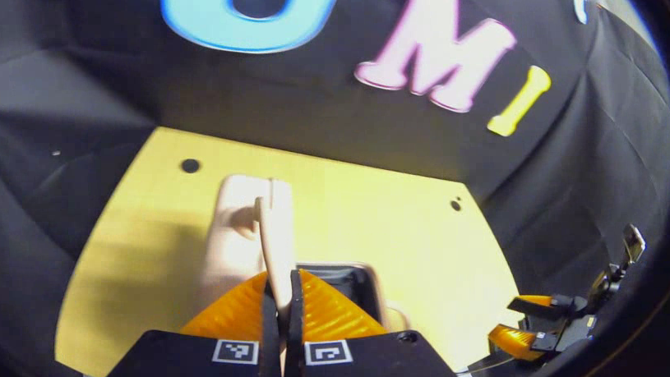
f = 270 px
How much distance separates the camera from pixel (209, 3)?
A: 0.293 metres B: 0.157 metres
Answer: A
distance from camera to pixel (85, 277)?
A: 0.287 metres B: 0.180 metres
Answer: A
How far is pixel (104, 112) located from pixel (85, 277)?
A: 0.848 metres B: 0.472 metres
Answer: B
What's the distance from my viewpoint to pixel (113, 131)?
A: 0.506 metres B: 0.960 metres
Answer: A
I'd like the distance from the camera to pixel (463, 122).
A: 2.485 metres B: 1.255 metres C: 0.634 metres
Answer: C
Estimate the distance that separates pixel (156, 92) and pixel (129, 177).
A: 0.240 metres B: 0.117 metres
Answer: A
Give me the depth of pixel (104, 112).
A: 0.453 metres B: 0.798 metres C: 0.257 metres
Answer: A
